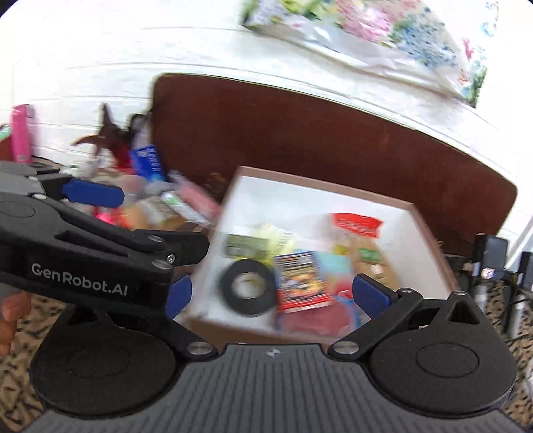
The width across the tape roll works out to seven centimetres.
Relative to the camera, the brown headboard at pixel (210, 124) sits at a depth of forty-two centimetres.
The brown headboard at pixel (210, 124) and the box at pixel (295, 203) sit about twenty-one centimetres from each other.
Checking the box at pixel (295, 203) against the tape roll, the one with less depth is the tape roll.
